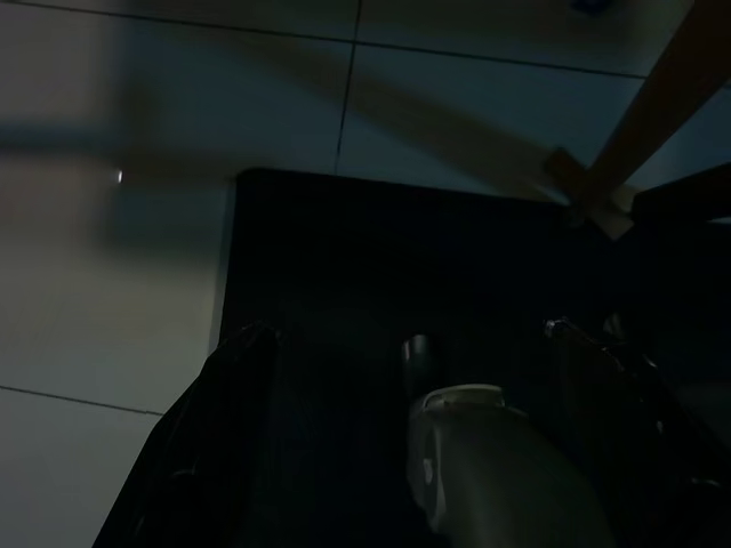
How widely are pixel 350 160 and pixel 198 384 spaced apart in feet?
2.089

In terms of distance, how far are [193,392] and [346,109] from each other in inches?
26.40

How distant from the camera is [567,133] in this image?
67.5 cm

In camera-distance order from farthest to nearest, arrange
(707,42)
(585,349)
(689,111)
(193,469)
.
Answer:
(689,111), (707,42), (585,349), (193,469)

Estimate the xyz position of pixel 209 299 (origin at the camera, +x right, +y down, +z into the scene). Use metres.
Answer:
(-0.239, 0.039, 0.683)

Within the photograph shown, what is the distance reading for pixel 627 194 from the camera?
0.670 metres

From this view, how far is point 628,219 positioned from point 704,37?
0.403m

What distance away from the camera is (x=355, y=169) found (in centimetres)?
69.2

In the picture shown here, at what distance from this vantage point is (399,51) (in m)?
0.696

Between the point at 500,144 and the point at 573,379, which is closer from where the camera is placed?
the point at 573,379

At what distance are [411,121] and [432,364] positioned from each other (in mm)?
359

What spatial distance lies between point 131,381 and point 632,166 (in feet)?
2.292

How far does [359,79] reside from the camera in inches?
27.45

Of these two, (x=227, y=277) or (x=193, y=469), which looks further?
(x=227, y=277)

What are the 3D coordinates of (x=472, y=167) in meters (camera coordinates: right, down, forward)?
(0.147, -0.155, 0.681)

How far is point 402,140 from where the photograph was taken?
0.690 metres

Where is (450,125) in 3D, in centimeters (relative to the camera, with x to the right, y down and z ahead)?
(11.6, -21.9, 68.6)

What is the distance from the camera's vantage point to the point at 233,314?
686 millimetres

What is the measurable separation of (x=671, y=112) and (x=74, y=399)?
2.631 ft

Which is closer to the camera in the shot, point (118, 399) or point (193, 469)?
point (193, 469)

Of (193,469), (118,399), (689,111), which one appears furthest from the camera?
(118,399)

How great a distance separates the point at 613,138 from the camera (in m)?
0.454

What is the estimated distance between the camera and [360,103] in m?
0.696
